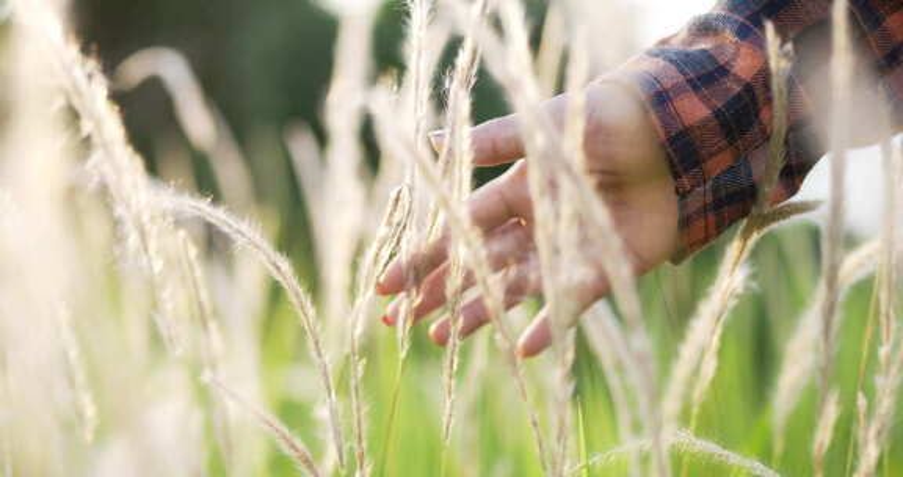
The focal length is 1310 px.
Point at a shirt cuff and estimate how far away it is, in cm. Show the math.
Pixel: (718, 123)
Edge pixels: (699, 16), (737, 220)
Size in pixels = √((737 − 699)² + (220 − 16)²) = 208 px
Actual size ≈ 10.5 cm
Distance = focal length × actual size ÷ size in pixels = 1310 × 10.5 ÷ 208 = 66.1 cm
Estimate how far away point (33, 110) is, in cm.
58.8
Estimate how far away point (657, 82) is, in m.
0.646
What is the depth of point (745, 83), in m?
0.664
